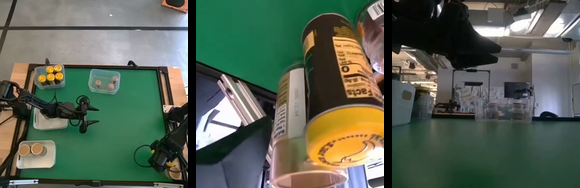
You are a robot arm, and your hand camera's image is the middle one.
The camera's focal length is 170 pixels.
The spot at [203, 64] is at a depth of 191 mm.
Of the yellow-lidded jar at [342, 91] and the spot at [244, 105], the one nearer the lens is the yellow-lidded jar at [342, 91].
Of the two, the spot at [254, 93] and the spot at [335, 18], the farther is the spot at [254, 93].
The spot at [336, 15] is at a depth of 133 mm.
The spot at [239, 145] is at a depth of 70 mm.
